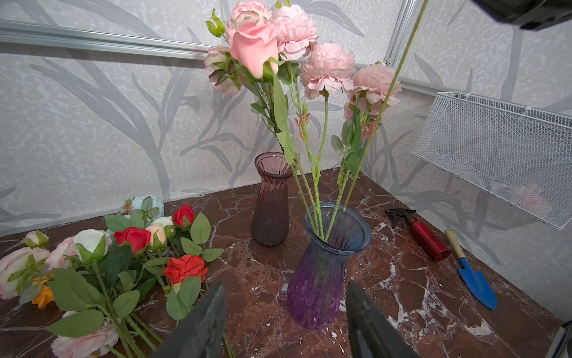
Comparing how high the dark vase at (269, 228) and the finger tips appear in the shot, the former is higher.
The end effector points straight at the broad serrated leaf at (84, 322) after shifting 28 cm left and 21 cm down.
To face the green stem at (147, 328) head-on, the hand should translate 23 cm left and 28 cm down.
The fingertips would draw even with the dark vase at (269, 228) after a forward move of 33 cm.
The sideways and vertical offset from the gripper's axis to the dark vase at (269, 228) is 3 cm left and 24 cm down.
